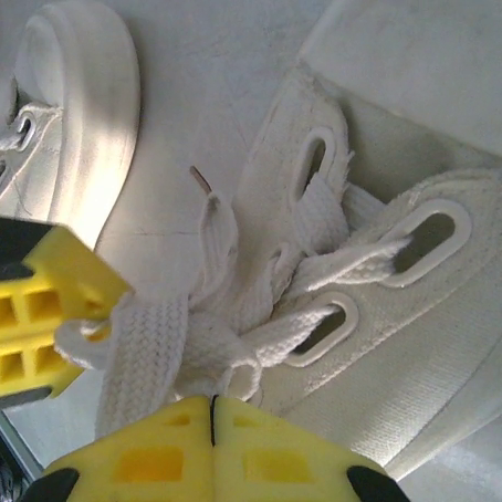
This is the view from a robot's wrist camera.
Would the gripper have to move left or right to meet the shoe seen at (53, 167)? left
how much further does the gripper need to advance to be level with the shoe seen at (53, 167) 16.7 cm
